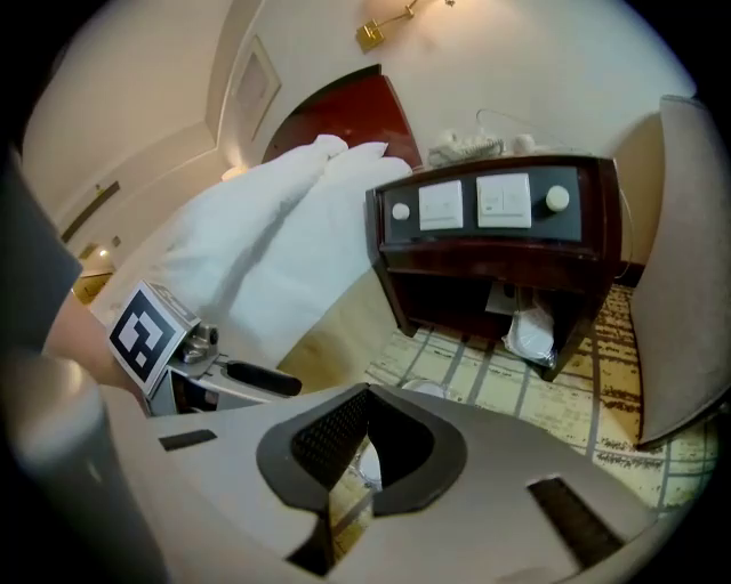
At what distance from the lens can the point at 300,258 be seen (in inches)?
13.89

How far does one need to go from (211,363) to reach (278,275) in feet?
0.71

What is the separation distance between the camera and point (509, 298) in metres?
0.43

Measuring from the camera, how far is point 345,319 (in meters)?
0.47

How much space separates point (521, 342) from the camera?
295 millimetres

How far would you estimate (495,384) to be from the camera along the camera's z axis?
0.38 metres

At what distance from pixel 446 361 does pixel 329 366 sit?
357 mm

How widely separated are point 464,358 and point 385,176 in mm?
645

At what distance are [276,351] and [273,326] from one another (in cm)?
5.9

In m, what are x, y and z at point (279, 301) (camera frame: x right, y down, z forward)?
(-0.179, 0.011, 0.333)

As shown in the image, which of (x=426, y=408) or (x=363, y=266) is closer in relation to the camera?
(x=426, y=408)

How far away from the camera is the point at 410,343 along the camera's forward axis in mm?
608

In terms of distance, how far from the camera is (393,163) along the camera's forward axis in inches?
22.22

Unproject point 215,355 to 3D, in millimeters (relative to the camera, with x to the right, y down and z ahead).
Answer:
(-171, 67, 153)

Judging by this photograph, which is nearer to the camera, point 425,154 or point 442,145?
point 442,145

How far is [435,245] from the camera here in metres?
0.33

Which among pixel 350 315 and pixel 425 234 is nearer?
pixel 425 234

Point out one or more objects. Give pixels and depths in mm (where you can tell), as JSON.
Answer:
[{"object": "bed", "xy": [263, 240], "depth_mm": 278}, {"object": "slipper", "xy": [426, 389]}, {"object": "nightstand", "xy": [501, 245], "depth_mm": 241}]
